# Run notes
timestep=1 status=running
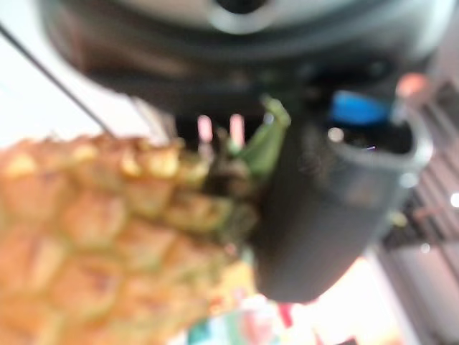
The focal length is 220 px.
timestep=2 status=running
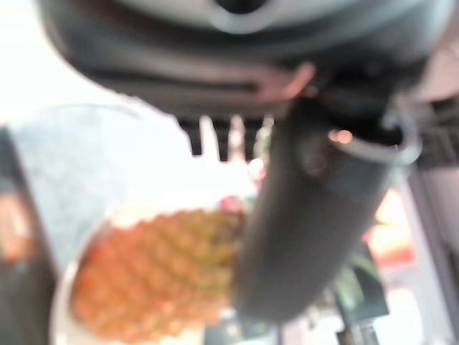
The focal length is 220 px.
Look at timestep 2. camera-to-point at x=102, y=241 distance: 162 mm
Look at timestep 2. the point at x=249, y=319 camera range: 119 mm
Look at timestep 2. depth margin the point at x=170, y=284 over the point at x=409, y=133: 79 mm
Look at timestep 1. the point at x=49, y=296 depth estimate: 64 mm
